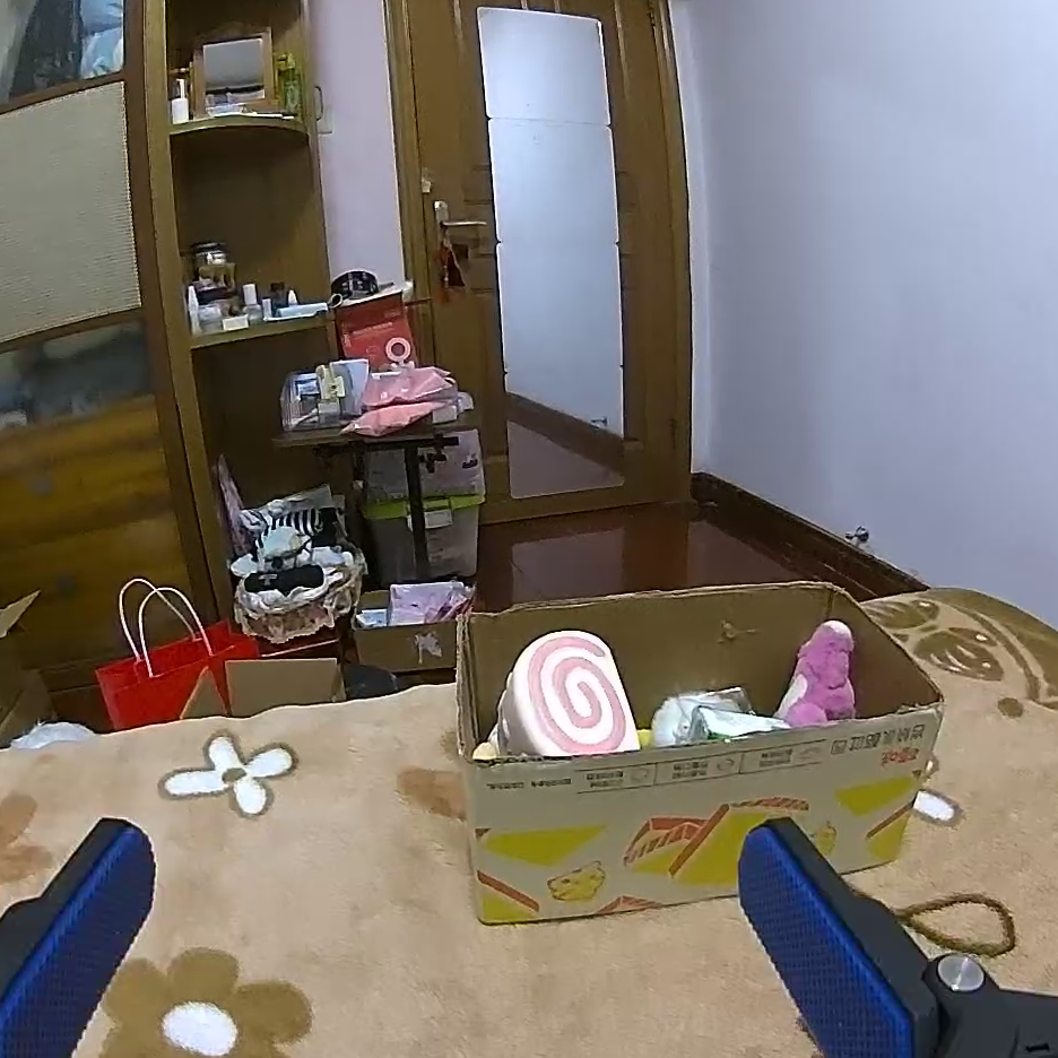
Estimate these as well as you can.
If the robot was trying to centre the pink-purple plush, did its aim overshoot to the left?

yes

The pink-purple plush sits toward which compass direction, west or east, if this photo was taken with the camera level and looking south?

west

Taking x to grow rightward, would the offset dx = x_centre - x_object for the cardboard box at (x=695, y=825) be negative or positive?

negative

